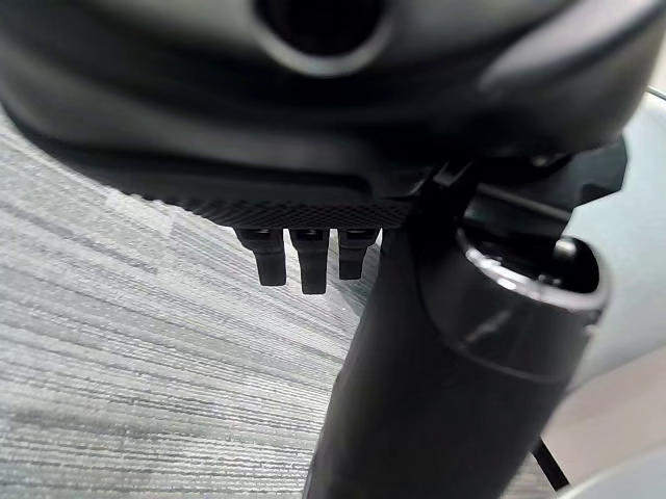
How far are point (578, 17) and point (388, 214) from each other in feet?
0.142

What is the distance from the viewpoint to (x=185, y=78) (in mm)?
48

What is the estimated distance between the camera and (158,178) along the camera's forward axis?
60 millimetres

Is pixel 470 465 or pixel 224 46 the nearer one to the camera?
pixel 224 46

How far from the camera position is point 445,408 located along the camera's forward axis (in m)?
0.064

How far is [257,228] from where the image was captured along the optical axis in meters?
0.095

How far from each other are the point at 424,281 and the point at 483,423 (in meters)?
0.030

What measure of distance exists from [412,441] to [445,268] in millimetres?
40

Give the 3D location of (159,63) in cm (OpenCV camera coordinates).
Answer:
(-2.7, -2.9, 4.6)

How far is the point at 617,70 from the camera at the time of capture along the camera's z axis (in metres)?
0.047

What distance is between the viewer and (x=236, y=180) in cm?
6.1

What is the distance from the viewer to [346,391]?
0.086 m

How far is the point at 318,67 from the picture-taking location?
4.6 cm

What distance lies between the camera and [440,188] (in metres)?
0.065

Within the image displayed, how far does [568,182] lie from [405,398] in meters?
0.054

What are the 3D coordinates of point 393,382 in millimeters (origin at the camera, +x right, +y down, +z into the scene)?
(10, 26, 69)

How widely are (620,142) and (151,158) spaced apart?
92mm

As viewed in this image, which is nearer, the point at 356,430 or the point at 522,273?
the point at 522,273

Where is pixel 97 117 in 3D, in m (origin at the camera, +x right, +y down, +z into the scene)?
(-0.041, -0.024, 0.052)

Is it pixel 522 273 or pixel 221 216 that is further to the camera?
pixel 221 216

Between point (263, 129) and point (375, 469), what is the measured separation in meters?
0.079
